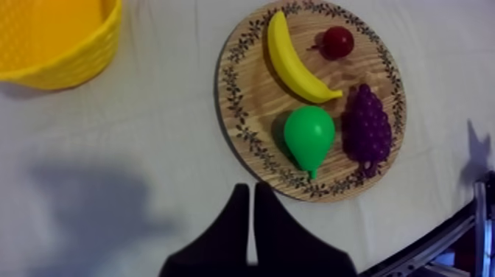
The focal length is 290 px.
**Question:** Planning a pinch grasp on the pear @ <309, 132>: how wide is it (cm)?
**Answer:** 6.9 centimetres

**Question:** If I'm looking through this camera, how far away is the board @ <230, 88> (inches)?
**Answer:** 15.9 inches

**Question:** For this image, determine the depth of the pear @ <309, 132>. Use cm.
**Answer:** 37.0 centimetres

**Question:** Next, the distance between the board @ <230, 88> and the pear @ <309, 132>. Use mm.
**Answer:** 127 millimetres

